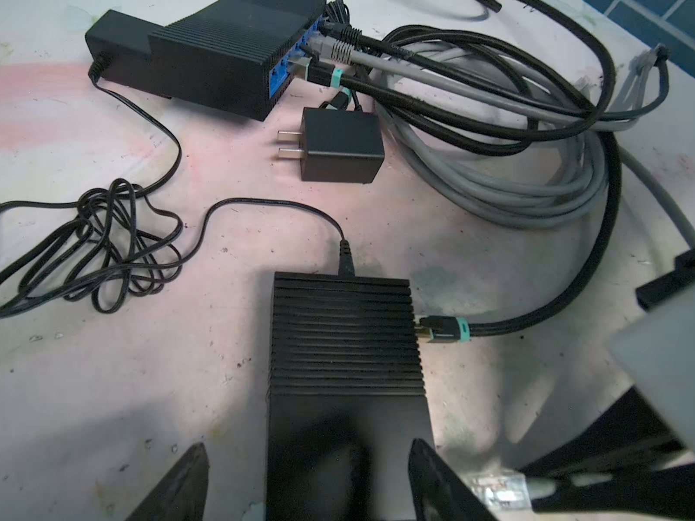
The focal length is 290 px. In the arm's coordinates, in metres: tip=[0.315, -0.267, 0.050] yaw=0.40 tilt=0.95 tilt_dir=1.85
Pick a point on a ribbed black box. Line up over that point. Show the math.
Ribbed black box: pixel (348, 402)
Where the gripper would land: (296, 453)
Gap right in the image ≈ 0.020 m
Gap up in the image ≈ 0.017 m
Image right, in the arm's axes = (cos(yaw), sin(yaw)) = (cos(0.40), sin(0.40)) = (0.921, 0.389)
Image up, in the arm's axes = (-sin(yaw), cos(yaw)) = (-0.389, 0.921)
Move = gap right · image right + gap up · image up = 0.020 · (0.921, 0.389) + 0.017 · (-0.389, 0.921) = (0.012, 0.023) m
Target = tip + move = (0.315, -0.267) + (0.012, 0.023) = (0.327, -0.244) m
Length of the move = √(0.012² + 0.023²) = 0.026 m
Lined up already (within 0.02 m)? 0.026 ≥ 0.02, so no
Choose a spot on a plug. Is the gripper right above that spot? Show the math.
Plug: pixel (339, 150)
Where the gripper would land: (296, 453)
Gap right in the image ≈ 0.024 m
Gap up in the image ≈ 0.148 m
Image right, in the arm's axes = (cos(yaw), sin(yaw)) = (cos(0.40), sin(0.40)) = (0.921, 0.389)
Image up, in the arm's axes = (-sin(yaw), cos(yaw)) = (-0.389, 0.921)
Move = gap right · image right + gap up · image up = 0.024 · (0.921, 0.389) + 0.148 · (-0.389, 0.921) = (-0.035, 0.146) m
Target = tip + move = (0.315, -0.267) + (-0.035, 0.146) = (0.280, -0.121) m
Length of the move = √((-0.035)² + 0.146²) = 0.150 m
Lined up (within 0.02 m)? 0.150 ≥ 0.02, so no
